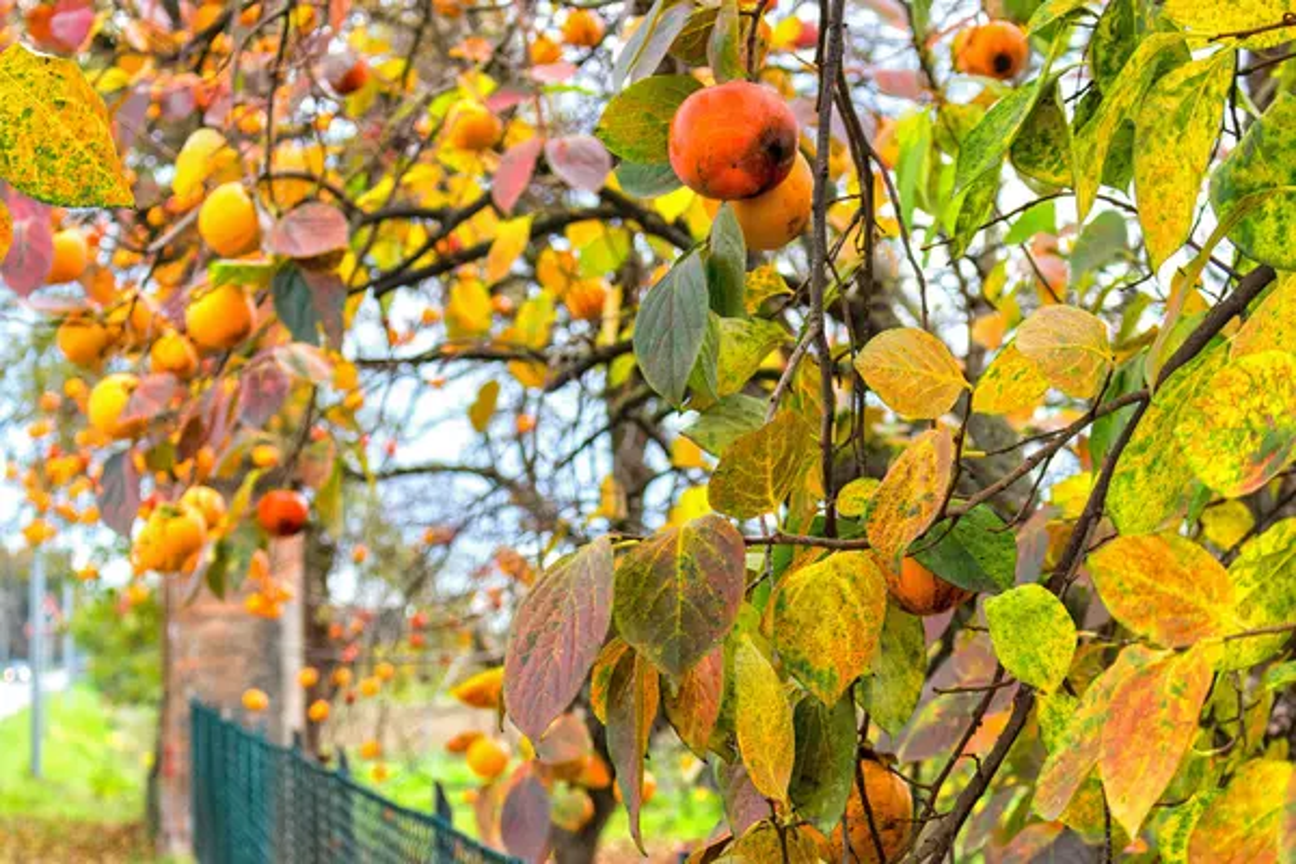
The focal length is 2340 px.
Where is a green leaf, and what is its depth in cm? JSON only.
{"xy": [1178, 150], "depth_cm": 127.3}
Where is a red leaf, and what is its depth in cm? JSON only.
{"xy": [558, 638], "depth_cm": 132.7}
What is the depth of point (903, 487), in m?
1.354
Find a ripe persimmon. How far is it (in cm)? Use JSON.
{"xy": [733, 141], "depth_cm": 148.1}
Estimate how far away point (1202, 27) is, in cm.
125.8
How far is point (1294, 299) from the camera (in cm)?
126.4
